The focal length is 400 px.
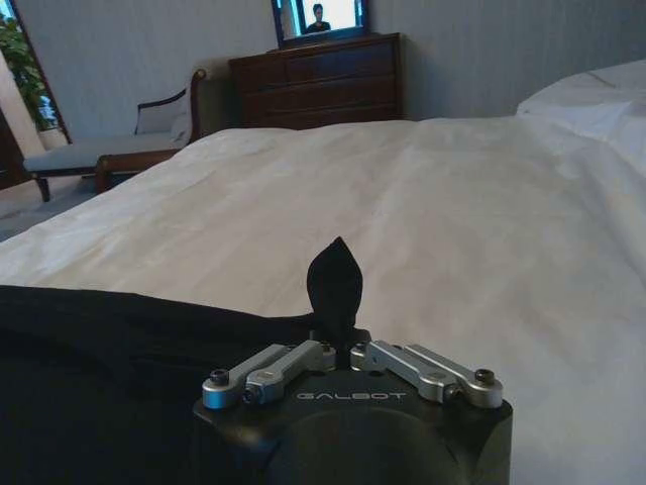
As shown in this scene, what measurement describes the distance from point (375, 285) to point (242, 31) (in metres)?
3.212

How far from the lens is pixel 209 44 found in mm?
3148

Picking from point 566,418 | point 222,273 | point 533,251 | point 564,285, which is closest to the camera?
point 566,418

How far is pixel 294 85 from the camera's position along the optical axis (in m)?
2.647

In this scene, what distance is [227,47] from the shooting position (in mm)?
3122

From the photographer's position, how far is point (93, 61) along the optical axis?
11.349ft

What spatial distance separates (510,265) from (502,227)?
0.264 ft

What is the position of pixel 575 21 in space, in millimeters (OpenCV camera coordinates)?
(1648, -1435, 2514)

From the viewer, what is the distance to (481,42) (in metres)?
2.690

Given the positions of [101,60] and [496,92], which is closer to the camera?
[496,92]

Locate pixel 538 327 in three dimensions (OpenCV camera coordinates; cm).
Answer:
(17.0, 6.4, 30.5)

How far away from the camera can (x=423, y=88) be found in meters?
2.909

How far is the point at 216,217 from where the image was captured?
618 millimetres

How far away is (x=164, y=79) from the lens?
3.372m

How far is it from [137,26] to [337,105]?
1930mm

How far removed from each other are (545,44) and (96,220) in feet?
9.803

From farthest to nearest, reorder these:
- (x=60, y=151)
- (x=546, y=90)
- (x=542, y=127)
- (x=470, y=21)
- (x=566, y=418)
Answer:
(x=60, y=151)
(x=470, y=21)
(x=546, y=90)
(x=542, y=127)
(x=566, y=418)

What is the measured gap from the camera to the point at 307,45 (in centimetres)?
253.1

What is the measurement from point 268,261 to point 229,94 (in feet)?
9.209

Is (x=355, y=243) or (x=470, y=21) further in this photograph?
(x=470, y=21)

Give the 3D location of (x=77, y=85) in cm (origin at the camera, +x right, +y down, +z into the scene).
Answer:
(-222.2, -147.5, 360.6)

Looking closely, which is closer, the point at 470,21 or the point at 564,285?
the point at 564,285

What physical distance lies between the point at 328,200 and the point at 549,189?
30.6 centimetres
